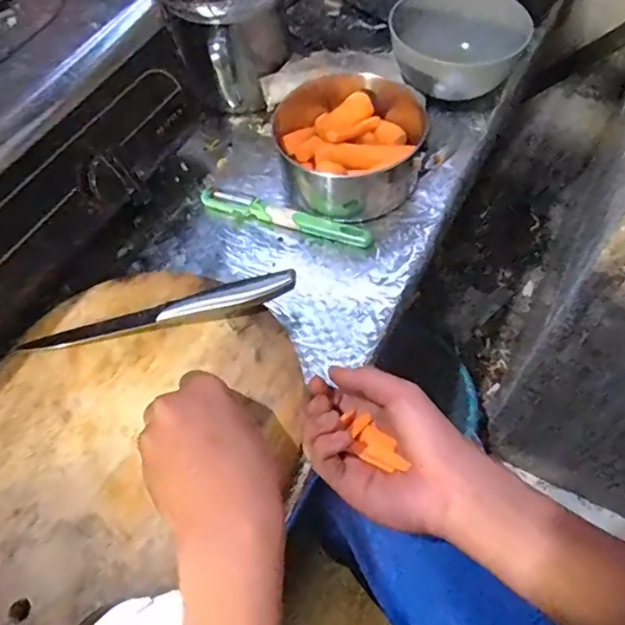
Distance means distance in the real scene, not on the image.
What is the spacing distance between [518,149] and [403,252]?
85.7 cm

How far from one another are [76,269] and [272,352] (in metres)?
0.212

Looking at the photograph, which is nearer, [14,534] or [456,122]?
[14,534]

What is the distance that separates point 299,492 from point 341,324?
14.0cm

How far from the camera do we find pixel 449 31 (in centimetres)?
57.9

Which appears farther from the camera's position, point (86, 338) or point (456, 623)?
point (86, 338)

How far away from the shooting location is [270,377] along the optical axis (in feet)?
1.341

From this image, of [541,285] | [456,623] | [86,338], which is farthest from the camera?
[541,285]

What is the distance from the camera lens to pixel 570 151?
111.6 centimetres

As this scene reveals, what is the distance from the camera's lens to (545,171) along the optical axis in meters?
1.185

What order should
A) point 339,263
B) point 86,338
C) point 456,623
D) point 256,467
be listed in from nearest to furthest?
point 256,467 → point 456,623 → point 86,338 → point 339,263

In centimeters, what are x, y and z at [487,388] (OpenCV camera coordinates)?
(35.1, 15.1, 104.5)

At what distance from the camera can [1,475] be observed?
38.3 cm

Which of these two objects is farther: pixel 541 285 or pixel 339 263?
pixel 541 285

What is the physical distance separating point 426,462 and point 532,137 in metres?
1.037

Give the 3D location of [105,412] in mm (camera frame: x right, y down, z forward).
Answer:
(-154, 74, 402)

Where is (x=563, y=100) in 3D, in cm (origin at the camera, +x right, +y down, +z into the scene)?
(50.8, -42.9, 102.6)

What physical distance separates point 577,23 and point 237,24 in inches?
28.11

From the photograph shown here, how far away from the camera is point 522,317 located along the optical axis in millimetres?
1124

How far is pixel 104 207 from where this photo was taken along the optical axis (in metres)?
0.429

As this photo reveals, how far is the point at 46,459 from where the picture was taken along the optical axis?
0.388 m

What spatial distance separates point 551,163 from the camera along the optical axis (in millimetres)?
1163

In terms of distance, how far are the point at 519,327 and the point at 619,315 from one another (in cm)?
67.3
